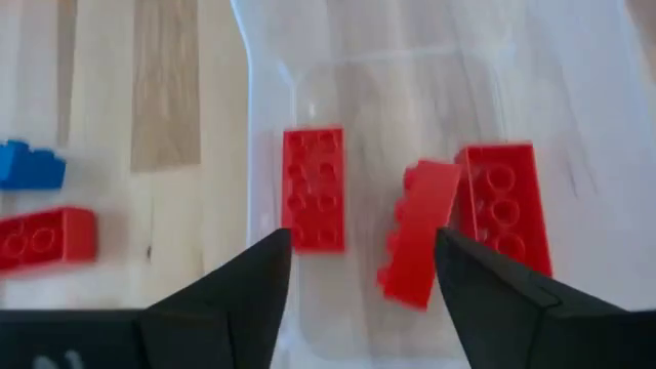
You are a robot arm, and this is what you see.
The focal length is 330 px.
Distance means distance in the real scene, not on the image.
Query: How far do you reckon the point at x=104, y=193 is from the point at x=83, y=180?
Result: around 0.7 in
Query: Verify: the point at x=467, y=308 has smaller depth from the camera than the point at x=104, y=193.
Result: yes
Query: How do the point at x=475, y=293 and the point at x=115, y=149 compare, which is closer to the camera?
Result: the point at x=475, y=293
Query: Compute the depth of the point at x=83, y=180 in camera coordinates.
Result: around 8.1 in
